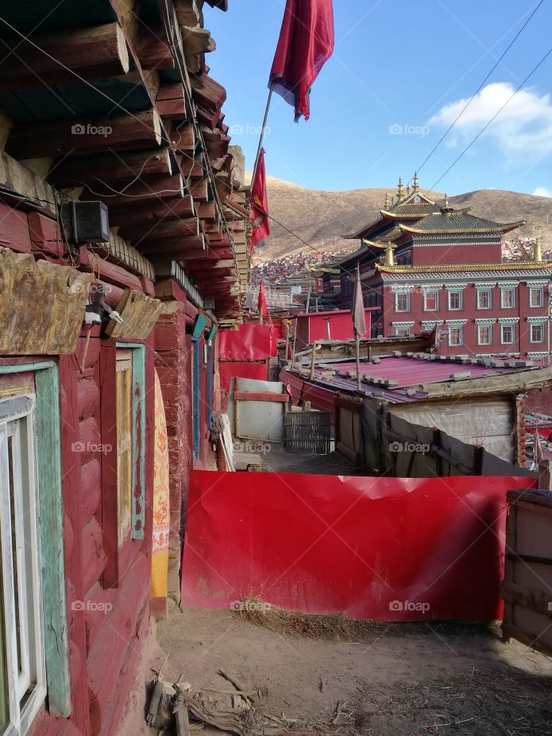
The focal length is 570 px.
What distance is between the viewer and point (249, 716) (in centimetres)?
428

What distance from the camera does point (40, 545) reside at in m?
2.28

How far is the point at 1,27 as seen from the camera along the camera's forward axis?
1477 millimetres

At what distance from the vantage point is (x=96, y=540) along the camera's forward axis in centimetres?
326

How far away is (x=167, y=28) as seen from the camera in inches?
77.5

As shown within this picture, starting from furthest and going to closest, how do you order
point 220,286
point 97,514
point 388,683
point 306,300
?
point 306,300
point 220,286
point 388,683
point 97,514

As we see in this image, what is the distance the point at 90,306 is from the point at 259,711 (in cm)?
349

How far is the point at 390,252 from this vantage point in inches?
1496

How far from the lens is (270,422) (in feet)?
60.3

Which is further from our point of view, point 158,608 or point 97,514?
point 158,608

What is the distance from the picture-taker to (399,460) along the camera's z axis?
1053 centimetres

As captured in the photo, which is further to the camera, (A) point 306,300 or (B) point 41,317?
(A) point 306,300

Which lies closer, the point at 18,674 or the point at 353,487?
the point at 18,674

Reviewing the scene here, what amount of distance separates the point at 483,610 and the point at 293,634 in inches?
81.3

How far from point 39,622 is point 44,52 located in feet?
6.74

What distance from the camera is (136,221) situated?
3511 mm

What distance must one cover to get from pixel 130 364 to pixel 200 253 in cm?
127

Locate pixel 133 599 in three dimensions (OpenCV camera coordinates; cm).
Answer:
(-113, 183, 431)

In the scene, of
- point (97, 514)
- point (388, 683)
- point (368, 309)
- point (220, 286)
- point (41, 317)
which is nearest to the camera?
point (41, 317)

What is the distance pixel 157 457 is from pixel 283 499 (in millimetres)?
1545

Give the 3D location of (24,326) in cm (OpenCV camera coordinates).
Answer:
(-83, -14, 183)

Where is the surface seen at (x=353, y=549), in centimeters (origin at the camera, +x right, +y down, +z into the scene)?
(86, 201, 625)

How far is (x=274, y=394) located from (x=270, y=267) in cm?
5889
